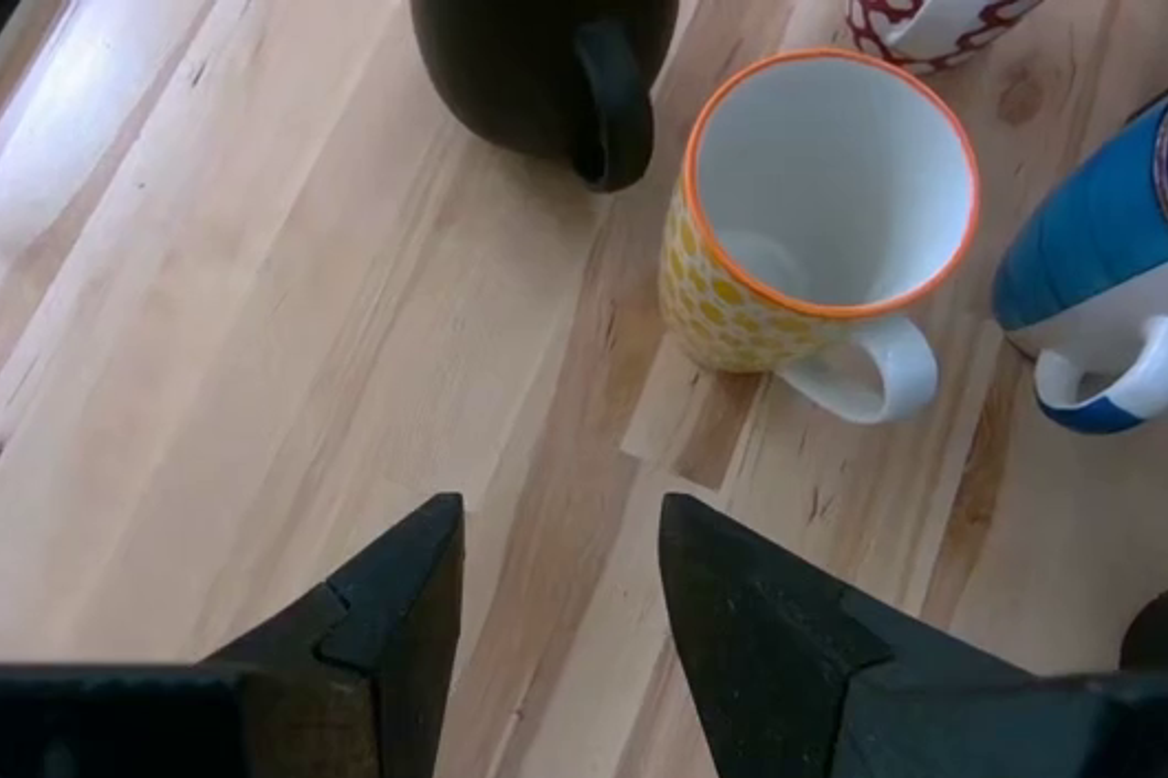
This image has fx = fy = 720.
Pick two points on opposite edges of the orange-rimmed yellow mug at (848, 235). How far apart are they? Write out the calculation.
True span: about 8.1 cm
Edges: (674, 193), (956, 261)
Apparent span = sqrt((956 - 674)^2 + (261 - 193)^2) = 290 px
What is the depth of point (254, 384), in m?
0.310
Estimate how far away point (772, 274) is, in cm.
30.8
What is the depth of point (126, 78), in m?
0.345
